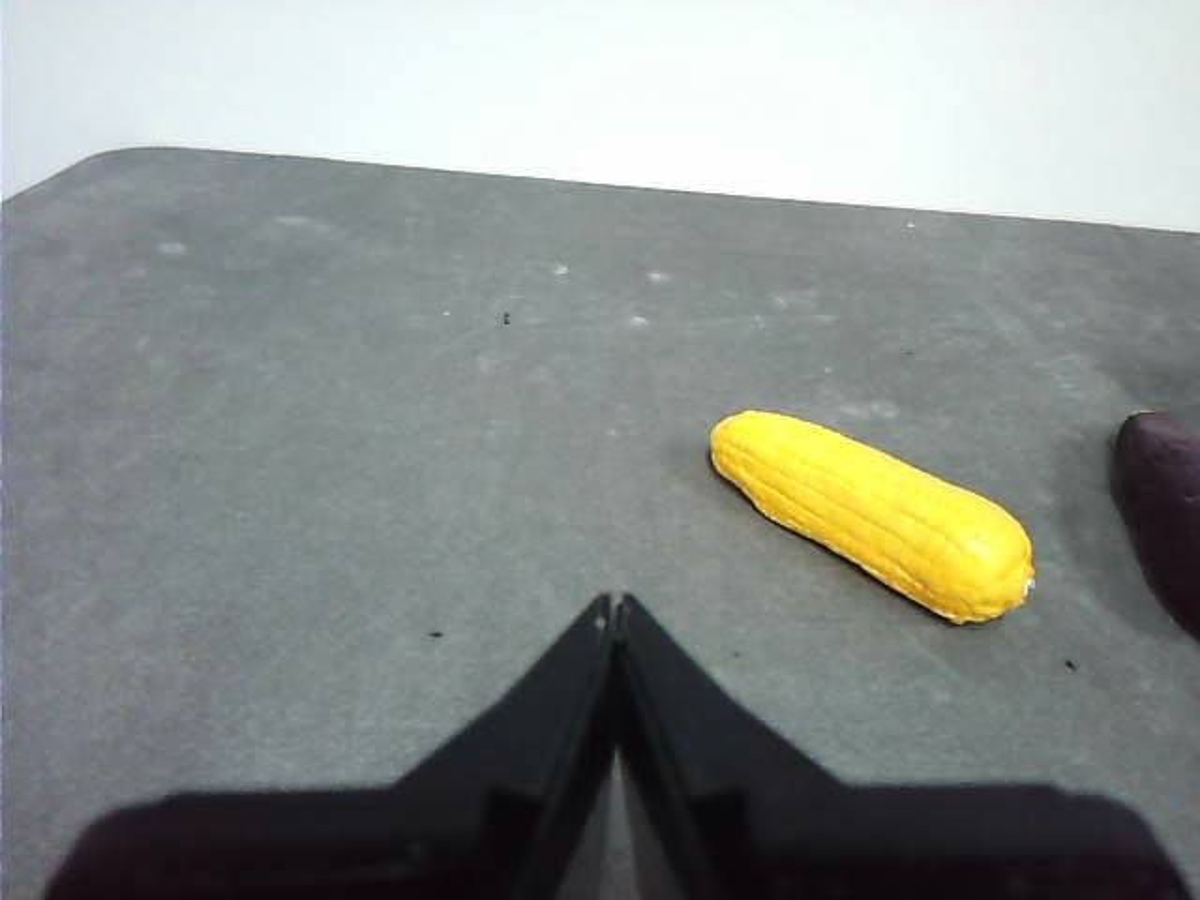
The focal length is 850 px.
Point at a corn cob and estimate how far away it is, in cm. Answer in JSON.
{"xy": [872, 512], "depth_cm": 30.9}
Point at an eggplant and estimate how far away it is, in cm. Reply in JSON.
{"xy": [1163, 509], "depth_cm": 34.5}
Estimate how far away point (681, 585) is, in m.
0.31
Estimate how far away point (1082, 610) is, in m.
0.32
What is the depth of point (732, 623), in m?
0.29
